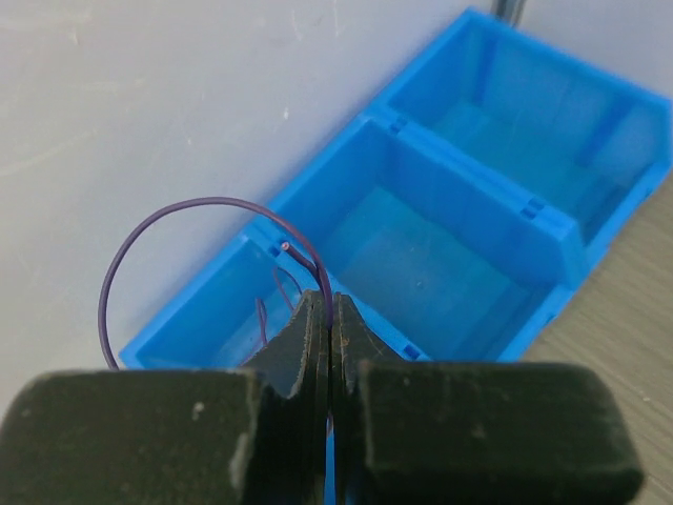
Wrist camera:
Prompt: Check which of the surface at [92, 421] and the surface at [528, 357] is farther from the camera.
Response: The surface at [528, 357]

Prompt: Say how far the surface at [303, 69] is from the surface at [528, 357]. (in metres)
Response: About 0.319 m

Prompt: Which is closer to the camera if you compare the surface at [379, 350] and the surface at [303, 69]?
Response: The surface at [379, 350]

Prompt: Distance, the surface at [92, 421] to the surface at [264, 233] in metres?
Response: About 0.316 m

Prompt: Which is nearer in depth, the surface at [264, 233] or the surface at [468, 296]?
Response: The surface at [264, 233]

